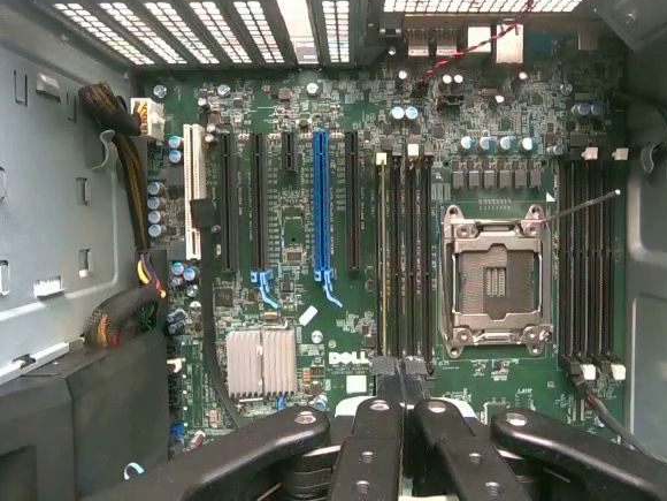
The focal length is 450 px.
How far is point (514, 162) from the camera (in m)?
0.306
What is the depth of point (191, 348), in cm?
30.5
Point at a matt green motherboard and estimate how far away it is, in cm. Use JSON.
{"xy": [386, 196], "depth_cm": 30.4}
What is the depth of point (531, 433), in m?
0.095
